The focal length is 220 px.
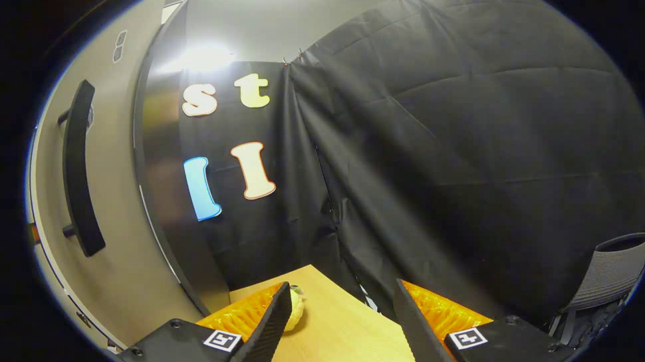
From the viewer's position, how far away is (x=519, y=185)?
1.205 feet

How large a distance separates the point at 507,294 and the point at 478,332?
67.3 centimetres

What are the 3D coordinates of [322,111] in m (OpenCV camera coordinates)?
(-0.004, -0.377, 0.962)

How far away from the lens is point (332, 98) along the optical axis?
0.893m

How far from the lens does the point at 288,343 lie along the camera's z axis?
0.393 meters

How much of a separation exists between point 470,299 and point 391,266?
35.0 cm

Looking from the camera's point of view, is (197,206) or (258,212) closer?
(197,206)

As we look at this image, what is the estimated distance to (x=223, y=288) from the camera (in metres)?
0.477

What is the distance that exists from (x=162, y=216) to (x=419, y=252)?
0.715 m

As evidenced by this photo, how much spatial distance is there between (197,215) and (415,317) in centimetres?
82.9

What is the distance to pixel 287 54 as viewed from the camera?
1237 mm

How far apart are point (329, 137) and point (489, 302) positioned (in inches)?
38.77

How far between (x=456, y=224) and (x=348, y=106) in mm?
641

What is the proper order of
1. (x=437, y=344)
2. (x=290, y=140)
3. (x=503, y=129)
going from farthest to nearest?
(x=290, y=140)
(x=503, y=129)
(x=437, y=344)

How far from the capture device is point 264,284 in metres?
0.712

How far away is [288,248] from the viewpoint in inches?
37.22

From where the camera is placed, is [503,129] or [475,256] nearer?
[503,129]

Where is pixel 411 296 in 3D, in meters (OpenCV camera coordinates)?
(0.053, 0.079, 0.103)

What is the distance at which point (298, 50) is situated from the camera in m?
1.198

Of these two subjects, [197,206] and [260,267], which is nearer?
[197,206]

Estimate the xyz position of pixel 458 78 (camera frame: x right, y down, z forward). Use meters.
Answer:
(0.376, -0.351, 0.449)

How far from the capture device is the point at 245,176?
2.981 ft

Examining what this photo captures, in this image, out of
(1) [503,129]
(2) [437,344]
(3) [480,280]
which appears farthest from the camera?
(3) [480,280]
